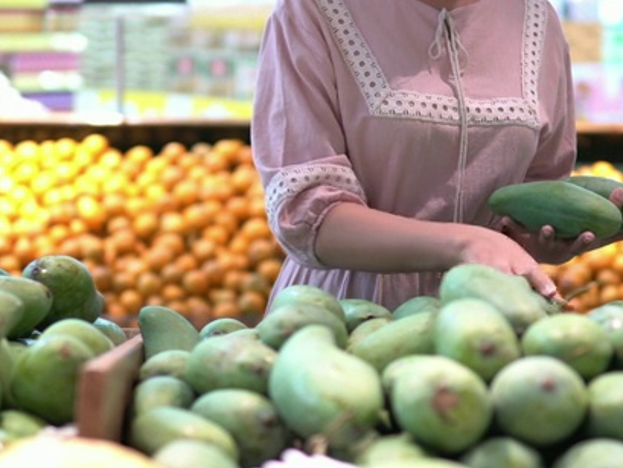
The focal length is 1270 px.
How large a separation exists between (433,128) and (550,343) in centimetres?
93

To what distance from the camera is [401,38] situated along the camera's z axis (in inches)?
86.7

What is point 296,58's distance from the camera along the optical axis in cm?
213

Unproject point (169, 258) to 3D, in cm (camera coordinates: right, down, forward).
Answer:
(-46, 8, 411)

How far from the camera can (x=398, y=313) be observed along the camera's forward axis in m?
1.55

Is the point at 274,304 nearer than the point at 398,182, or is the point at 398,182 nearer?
the point at 274,304

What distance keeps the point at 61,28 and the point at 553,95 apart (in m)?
6.07

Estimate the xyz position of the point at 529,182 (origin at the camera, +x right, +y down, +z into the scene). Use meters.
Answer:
(0.39, -0.09, 2.30)

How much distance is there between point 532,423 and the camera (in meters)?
1.20

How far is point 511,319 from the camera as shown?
1348 millimetres

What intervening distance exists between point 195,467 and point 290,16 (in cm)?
119

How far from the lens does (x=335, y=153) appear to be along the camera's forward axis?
6.93ft

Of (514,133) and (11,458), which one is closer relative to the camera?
(11,458)

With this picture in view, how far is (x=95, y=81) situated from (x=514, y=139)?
5.01 meters

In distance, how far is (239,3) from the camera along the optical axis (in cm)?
627

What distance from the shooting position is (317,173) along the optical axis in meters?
2.05

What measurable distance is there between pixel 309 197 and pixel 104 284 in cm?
213

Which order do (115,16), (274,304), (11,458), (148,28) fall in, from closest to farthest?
(11,458) < (274,304) < (115,16) < (148,28)

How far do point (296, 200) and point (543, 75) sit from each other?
57 centimetres

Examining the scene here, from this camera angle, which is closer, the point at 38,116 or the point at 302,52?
the point at 302,52

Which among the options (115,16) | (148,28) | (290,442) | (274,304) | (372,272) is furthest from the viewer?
(148,28)

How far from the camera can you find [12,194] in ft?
14.1

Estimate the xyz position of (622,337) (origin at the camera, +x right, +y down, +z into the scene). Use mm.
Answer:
(322, 107, 1327)
